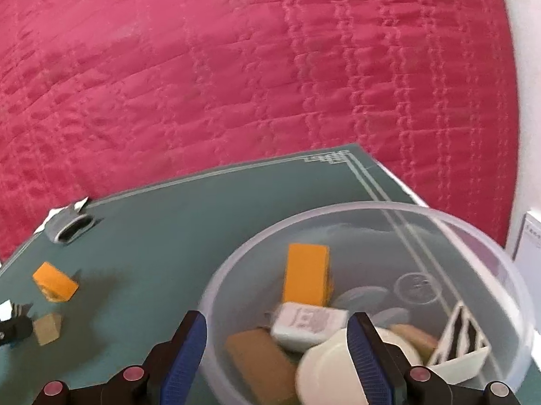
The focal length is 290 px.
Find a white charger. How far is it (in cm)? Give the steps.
Location: (304, 321)
Endpoints: (271, 323), (335, 333)
Apparent size = √((335 - 271)² + (333 - 323)²) = 65 px
Real size ≈ 4.0 cm
Distance = focal length × real size / apparent size = 290 × 4.0 / 65 = 17.8 cm
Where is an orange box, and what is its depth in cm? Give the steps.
Location: (306, 273)
Endpoints: (285, 272), (329, 276)
Apparent size = √((329 - 285)² + (276 - 272)²) = 44 px
Real size ≈ 3.2 cm
Distance = focal length × real size / apparent size = 290 × 3.2 / 44 = 21.1 cm
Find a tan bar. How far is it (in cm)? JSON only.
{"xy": [262, 369], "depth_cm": 15.4}
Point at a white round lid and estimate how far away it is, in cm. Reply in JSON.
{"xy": [335, 384], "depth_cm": 13.5}
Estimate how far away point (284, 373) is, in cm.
15.1
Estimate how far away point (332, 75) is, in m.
0.507
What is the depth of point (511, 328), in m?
0.145
